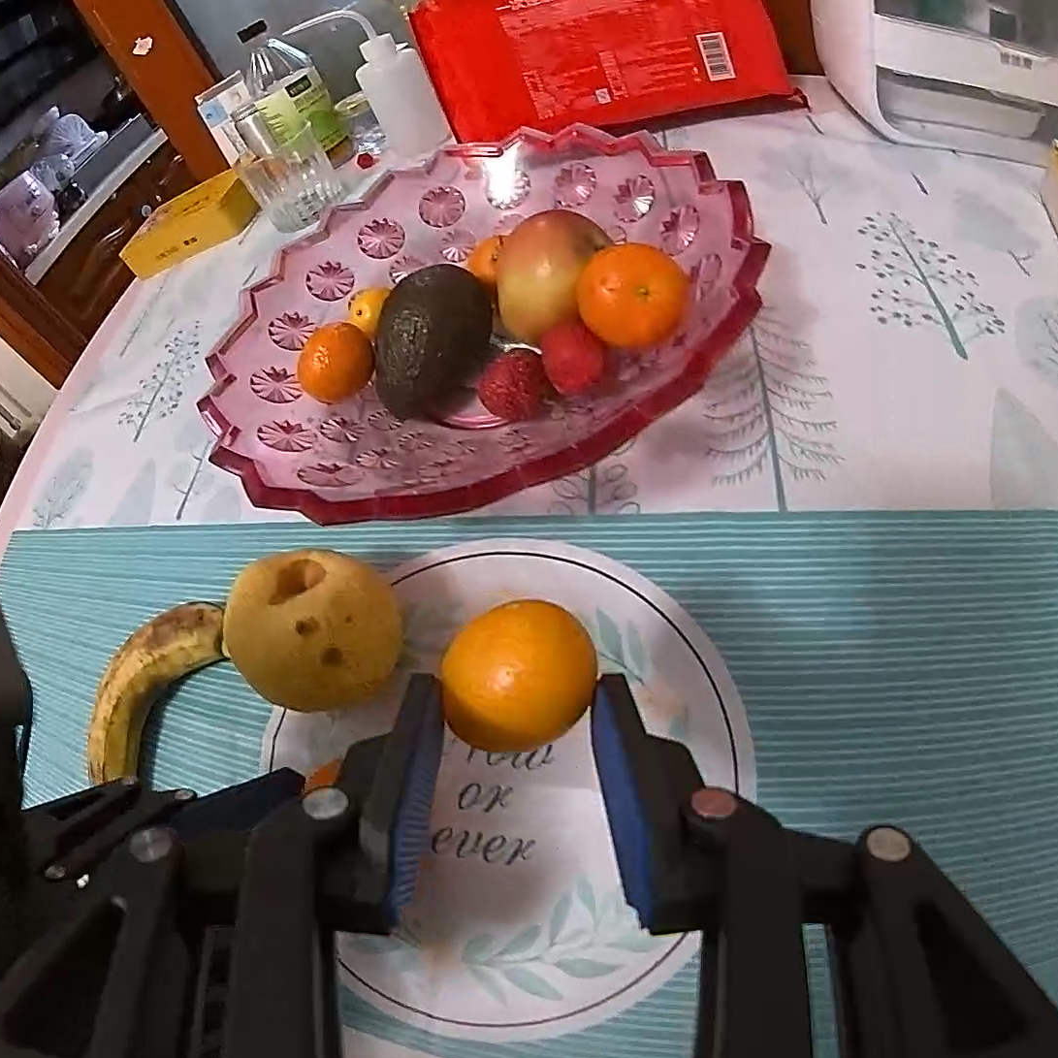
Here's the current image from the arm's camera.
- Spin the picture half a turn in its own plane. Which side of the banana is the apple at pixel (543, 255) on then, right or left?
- left
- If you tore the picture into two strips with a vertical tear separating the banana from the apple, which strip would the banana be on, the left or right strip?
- left
